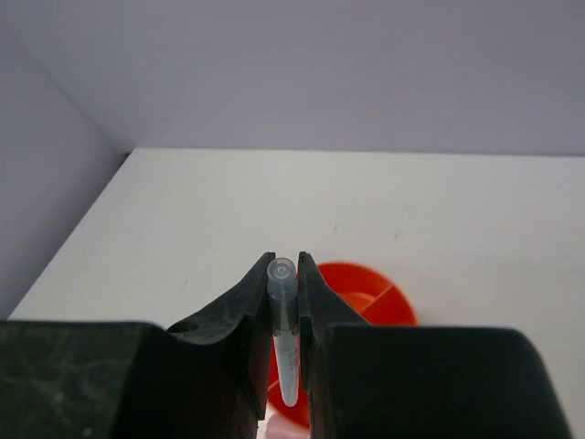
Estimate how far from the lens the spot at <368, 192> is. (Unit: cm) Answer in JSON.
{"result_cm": 51.0}

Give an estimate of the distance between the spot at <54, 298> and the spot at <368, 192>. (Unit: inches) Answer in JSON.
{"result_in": 20.4}

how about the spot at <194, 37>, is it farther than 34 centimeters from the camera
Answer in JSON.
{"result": true}

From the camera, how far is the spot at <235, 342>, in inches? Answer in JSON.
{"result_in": 2.6}

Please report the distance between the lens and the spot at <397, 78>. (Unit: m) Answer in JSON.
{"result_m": 0.438}

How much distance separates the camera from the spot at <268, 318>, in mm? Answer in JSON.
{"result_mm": 120}

